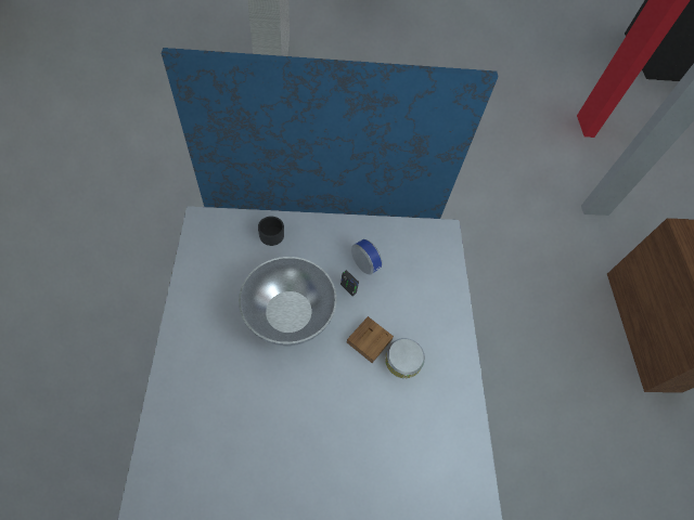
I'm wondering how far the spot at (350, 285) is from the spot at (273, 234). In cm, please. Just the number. 25.5
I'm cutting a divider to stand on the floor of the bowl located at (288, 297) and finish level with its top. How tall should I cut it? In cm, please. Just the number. 7.0
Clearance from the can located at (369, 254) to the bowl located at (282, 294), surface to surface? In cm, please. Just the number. 10.1
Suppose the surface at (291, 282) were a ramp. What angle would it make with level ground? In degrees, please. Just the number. 39
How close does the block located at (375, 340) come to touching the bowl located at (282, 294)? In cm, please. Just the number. 5.7
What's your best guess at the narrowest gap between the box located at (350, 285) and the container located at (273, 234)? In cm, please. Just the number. 19.3
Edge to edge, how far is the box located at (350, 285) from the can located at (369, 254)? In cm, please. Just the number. 4.8
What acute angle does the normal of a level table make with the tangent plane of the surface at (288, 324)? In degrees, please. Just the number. 90
